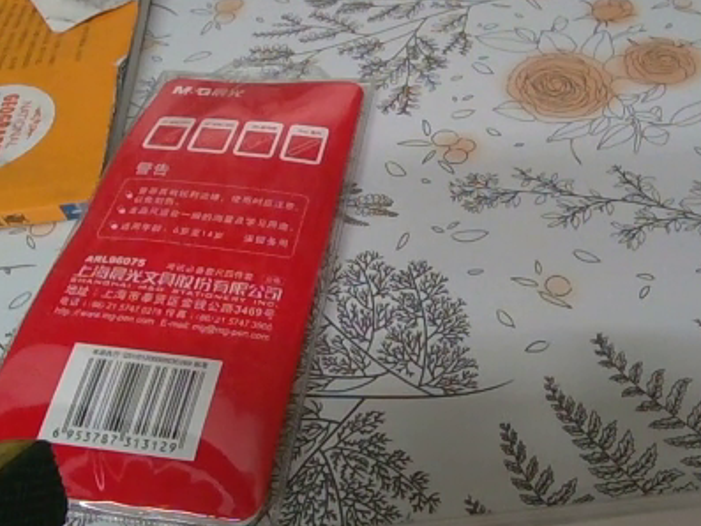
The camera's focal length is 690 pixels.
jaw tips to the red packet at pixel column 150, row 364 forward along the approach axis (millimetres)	80
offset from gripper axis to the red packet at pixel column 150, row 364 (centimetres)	left 6.5, down 4.4
